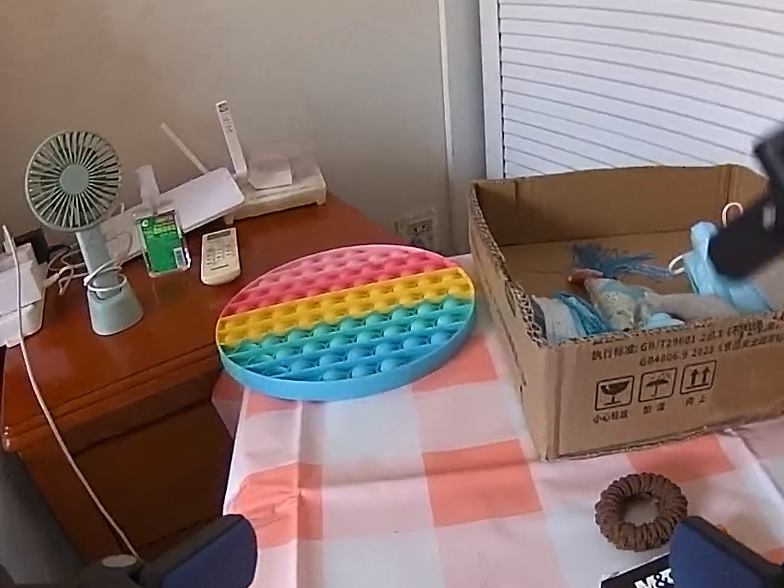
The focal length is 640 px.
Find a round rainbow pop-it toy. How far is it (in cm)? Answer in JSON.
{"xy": [344, 323], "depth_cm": 45.2}
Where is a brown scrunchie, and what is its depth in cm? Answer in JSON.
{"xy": [644, 484], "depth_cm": 31.1}
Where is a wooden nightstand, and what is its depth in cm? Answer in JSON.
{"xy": [135, 415], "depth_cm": 54.7}
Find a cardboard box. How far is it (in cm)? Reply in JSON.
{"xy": [610, 392], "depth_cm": 31.8}
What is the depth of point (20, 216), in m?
0.73
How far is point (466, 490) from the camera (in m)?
0.33
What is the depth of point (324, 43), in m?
0.88
